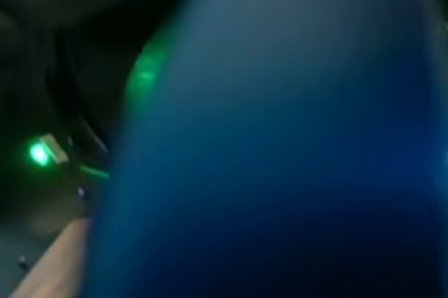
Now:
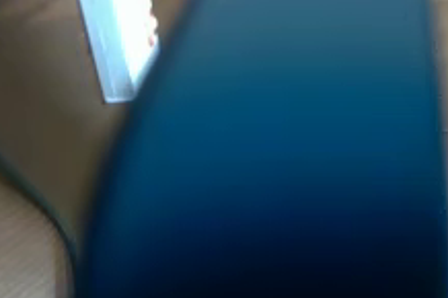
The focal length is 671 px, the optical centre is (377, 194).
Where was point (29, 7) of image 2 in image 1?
out of view
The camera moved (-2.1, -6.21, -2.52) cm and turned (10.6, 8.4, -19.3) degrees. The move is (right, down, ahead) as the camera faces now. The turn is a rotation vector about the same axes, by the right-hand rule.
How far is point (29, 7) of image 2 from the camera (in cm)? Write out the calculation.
Match in image 1: out of view, so can't triangulate
Depth ≈ 38.5 cm
